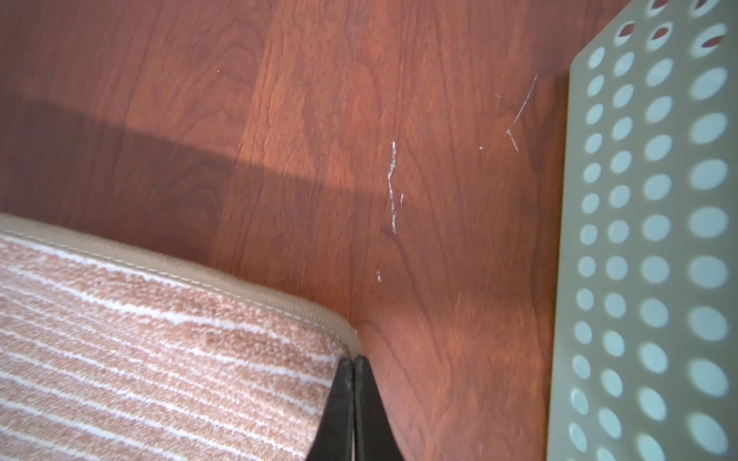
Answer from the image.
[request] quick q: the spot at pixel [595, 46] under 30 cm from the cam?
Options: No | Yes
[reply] Yes
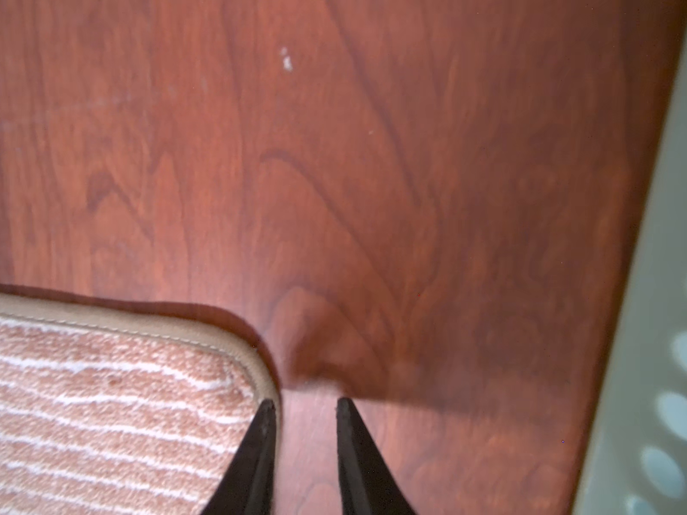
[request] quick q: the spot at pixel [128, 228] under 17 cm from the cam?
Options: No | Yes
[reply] Yes
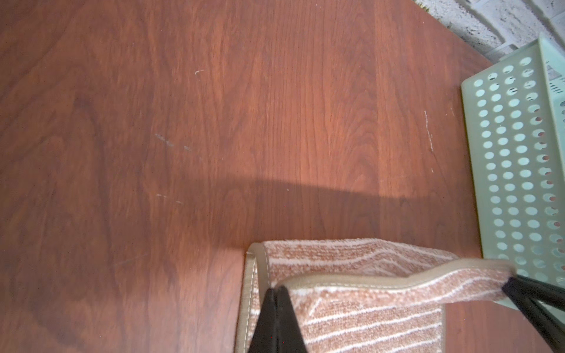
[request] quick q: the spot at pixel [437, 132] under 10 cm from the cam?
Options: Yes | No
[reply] No
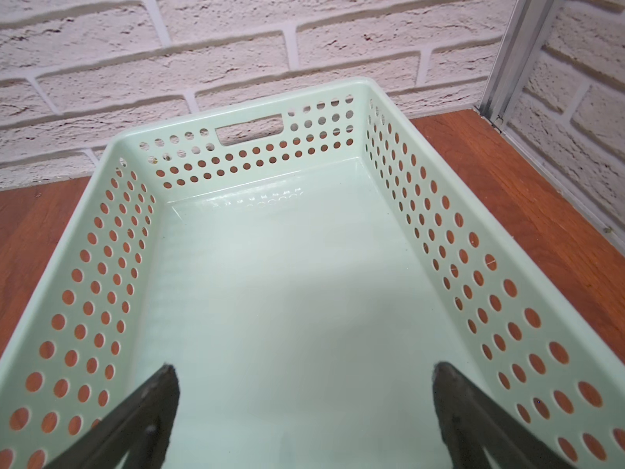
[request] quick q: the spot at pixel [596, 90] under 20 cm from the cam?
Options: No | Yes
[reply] No
